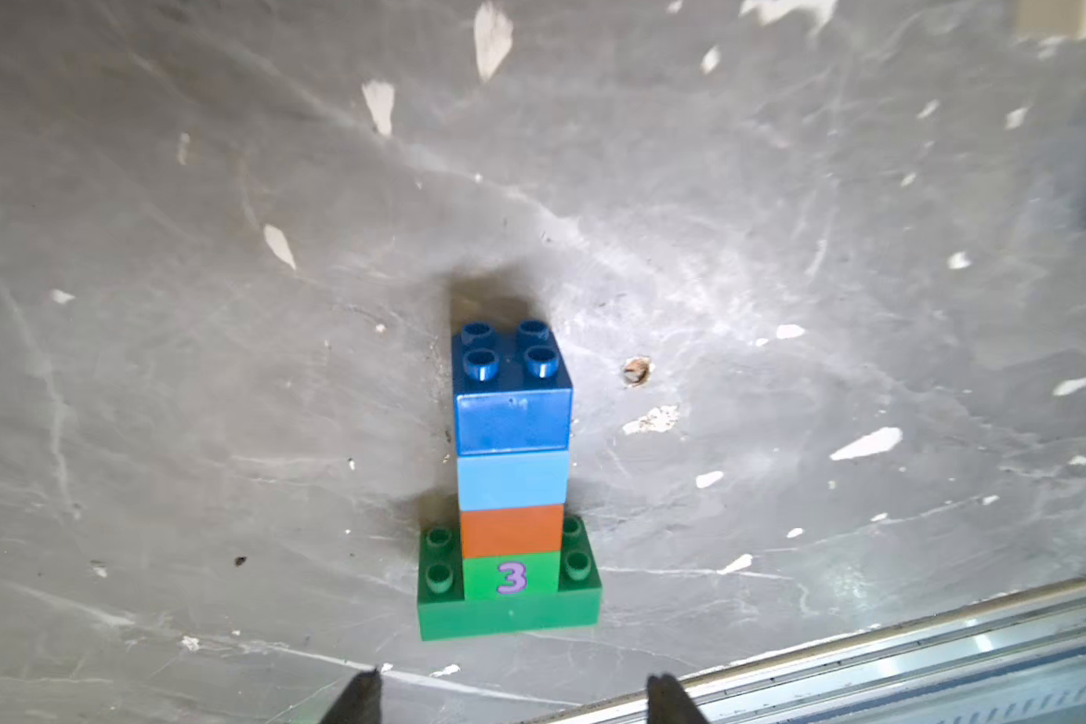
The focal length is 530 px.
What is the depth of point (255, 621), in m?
0.216
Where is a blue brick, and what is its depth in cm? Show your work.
Position in the image: (514, 407)
Edge pixels: (509, 333), (515, 451)
Apparent size = √((515 − 509)² + (451 − 333)²) = 118 px
Real size ≈ 3.3 cm
Depth = focal length × real size / apparent size = 530 × 3.3 / 118 = 14.8 cm
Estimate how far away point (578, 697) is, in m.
0.277
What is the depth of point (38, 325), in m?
0.144
